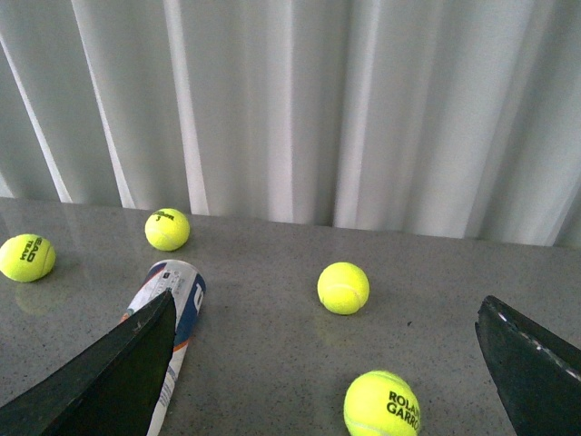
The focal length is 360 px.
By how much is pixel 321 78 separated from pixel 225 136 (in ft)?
0.628

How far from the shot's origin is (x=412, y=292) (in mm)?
523

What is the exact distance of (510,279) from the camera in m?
0.556

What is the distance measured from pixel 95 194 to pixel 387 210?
58.9 centimetres

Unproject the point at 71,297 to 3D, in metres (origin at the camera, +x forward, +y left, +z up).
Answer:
(0.498, 0.305, -0.104)

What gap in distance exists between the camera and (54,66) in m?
0.597

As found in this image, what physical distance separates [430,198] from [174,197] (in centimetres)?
49.5

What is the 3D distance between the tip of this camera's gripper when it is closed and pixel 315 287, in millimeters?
436

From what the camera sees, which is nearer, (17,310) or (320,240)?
(17,310)

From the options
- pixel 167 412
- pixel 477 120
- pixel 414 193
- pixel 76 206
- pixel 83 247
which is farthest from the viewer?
pixel 76 206

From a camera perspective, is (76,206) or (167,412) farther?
(76,206)

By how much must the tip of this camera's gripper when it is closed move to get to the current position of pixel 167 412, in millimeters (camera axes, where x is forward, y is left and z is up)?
(258, 131, -168)

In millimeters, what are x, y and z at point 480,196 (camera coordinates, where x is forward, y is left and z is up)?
(639, -337, 46)

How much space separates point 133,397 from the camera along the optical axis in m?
0.080

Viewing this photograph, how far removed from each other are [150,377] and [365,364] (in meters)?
0.372

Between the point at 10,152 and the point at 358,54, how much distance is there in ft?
2.227

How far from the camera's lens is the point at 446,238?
2.144ft

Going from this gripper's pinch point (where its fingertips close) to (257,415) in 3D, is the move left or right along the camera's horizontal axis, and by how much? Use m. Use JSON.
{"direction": "left", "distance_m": 0.041}

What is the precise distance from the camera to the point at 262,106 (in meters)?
0.599

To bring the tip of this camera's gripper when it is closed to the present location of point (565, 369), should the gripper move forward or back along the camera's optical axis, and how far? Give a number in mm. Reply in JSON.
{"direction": "back", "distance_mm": 30}

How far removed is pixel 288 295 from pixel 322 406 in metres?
0.171

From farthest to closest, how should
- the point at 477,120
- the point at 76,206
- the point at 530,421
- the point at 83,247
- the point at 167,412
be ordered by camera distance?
the point at 76,206 → the point at 83,247 → the point at 477,120 → the point at 167,412 → the point at 530,421

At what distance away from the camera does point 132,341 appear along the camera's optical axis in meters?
0.078

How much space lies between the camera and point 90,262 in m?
0.568

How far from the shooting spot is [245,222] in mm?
688

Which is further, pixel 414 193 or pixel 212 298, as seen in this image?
pixel 414 193

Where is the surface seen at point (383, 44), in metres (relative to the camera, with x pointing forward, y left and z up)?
(0.498, -0.129, 0.248)
